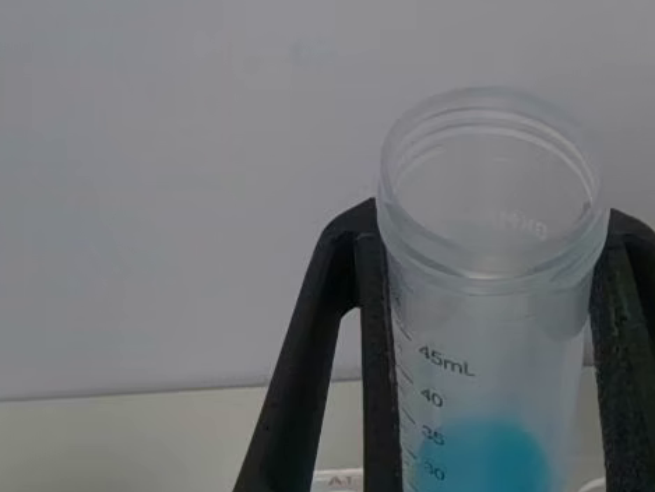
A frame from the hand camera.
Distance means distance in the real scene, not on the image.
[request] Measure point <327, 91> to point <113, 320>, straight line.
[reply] approx. 134 millimetres
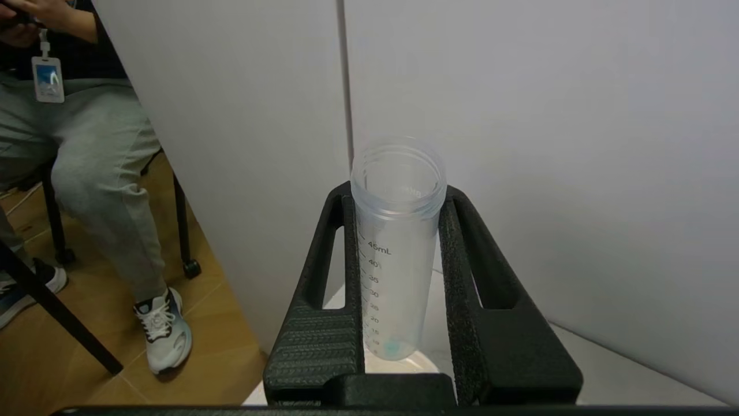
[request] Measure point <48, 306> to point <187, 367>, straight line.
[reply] approx. 383 millimetres
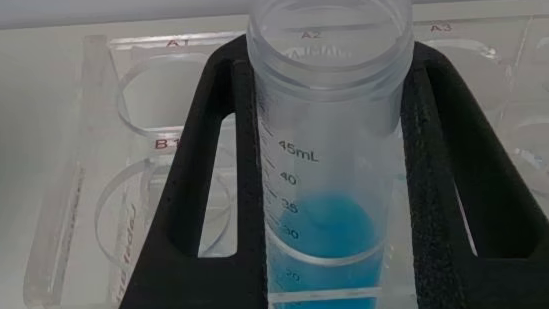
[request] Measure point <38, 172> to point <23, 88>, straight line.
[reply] approx. 52 millimetres
